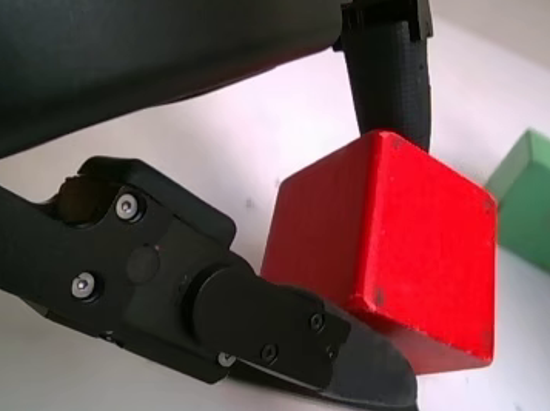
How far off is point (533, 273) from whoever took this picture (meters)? approx. 0.301 meters
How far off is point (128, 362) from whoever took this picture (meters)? approx. 0.167 meters
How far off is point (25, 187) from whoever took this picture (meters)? approx. 0.188 meters
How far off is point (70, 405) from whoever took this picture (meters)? approx. 0.152 meters
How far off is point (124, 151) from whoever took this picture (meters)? approx. 0.222 meters
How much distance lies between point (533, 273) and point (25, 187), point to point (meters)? approx. 0.240 meters
